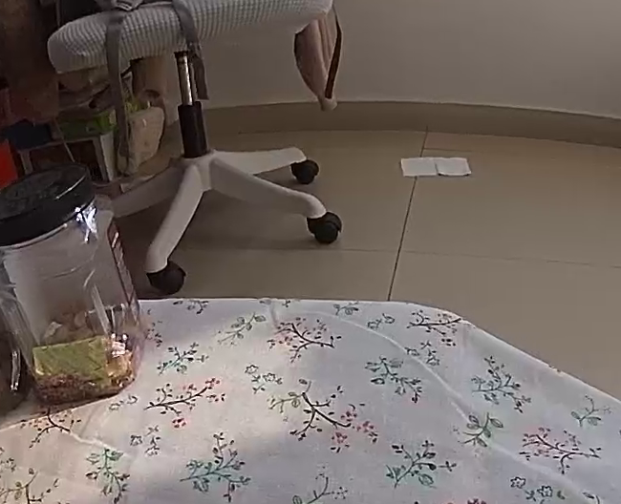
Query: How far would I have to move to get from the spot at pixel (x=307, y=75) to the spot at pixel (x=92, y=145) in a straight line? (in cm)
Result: Best guess: 71 centimetres.
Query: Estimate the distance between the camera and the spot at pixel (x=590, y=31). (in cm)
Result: Its depth is about 148 centimetres.
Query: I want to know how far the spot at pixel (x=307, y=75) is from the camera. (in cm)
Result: 129 centimetres.
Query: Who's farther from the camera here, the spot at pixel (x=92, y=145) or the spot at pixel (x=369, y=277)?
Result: I'd go with the spot at pixel (x=92, y=145).
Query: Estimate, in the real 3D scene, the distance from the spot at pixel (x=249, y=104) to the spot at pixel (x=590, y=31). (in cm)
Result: It's about 104 centimetres.
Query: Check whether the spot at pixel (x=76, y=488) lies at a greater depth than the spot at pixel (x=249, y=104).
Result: nope
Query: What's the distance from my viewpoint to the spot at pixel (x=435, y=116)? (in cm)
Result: Close to 171 centimetres.
